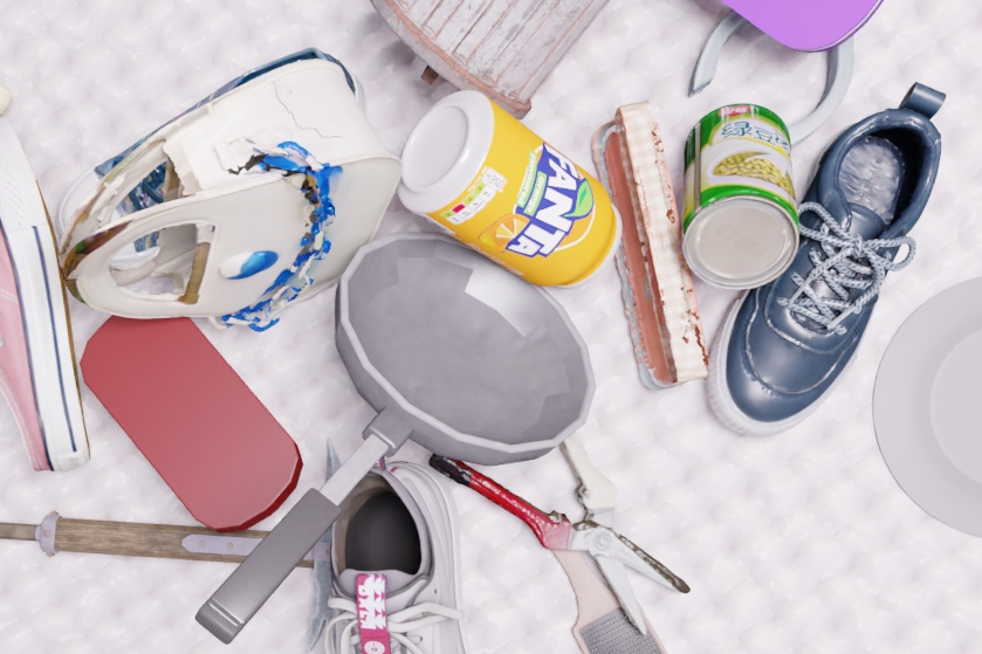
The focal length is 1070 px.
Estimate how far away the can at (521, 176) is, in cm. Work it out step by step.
Edges: (412, 129), (605, 261)
True size parallel to the image plane ≈ 14.7 cm
Size in pixels = √((605 - 412)² + (261 - 129)²) = 234 px
Depth = focal length · true size / size in pixels = 1070 · 14.7 / 234 = 67.2 cm
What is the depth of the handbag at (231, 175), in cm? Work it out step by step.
Edges: (77, 300), (365, 110)
True size parallel to the image plane ≈ 20.8 cm
Size in pixels = √((365 - 77)² + (300 - 110)²) = 345 px
Depth = focal length · true size / size in pixels = 1070 · 20.8 / 345 = 64.5 cm
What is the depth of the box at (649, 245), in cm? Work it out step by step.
Edges: (619, 106), (680, 384)
True size parallel to the image plane ≈ 18.7 cm
Size in pixels = √((680 - 619)² + (384 - 106)²) = 285 px
Depth = focal length · true size / size in pixels = 1070 · 18.7 / 285 = 70.2 cm
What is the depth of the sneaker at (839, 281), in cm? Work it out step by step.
Edges: (940, 91), (734, 431)
True size parallel to the image plane ≈ 25.4 cm
Size in pixels = √((940 - 734)² + (431 - 91)²) = 398 px
Depth = focal length · true size / size in pixels = 1070 · 25.4 / 398 = 68.3 cm
